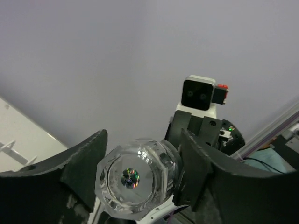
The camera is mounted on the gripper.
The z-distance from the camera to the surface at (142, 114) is 687 mm.
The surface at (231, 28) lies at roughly 579 mm from the camera.
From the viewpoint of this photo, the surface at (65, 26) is 604 mm away.
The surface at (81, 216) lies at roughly 95 mm from the camera.
